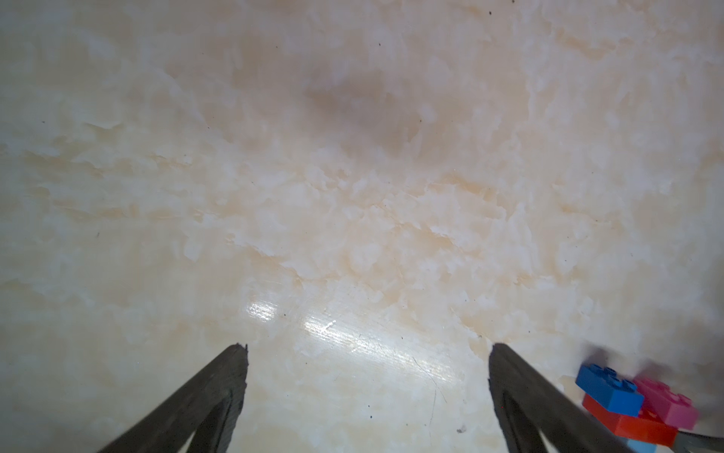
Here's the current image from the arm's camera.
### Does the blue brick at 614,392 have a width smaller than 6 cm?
yes

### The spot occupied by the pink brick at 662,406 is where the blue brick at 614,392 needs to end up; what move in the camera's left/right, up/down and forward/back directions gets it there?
right: 5.1 cm, down: 1.7 cm and forward: 0.8 cm

